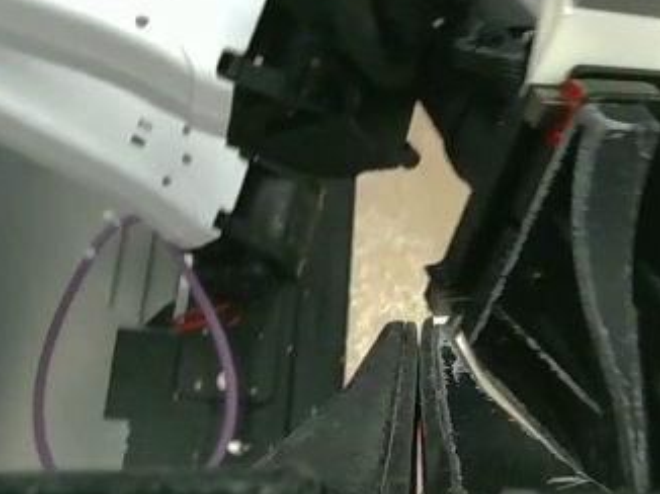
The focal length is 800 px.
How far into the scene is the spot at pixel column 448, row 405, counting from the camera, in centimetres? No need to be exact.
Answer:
10 cm.
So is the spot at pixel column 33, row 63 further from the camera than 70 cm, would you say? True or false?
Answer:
False.
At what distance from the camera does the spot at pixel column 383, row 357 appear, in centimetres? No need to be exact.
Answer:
12 cm.
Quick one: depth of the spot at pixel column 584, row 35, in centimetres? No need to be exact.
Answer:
21 cm.
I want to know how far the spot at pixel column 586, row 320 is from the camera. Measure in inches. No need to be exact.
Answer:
9 in.
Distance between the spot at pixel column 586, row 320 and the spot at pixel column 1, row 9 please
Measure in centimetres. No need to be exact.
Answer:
26 cm.
